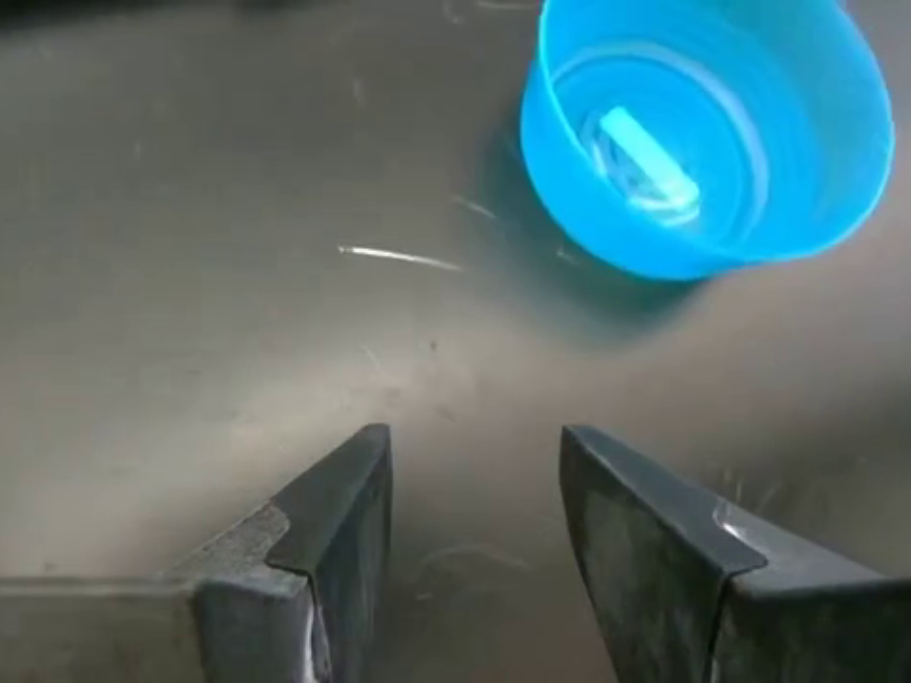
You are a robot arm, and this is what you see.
Tell me whether the bright blue bowl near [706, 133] is left or right of the end effector.
Answer:
right
What is the remaining forward travel for the fingers to reach the bright blue bowl (mm)? Leave out the unit.
Answer:
163
Tell me whether the hand should shift up or down, as the wrist camera sees it, to point at the bright blue bowl.
Answer:
up
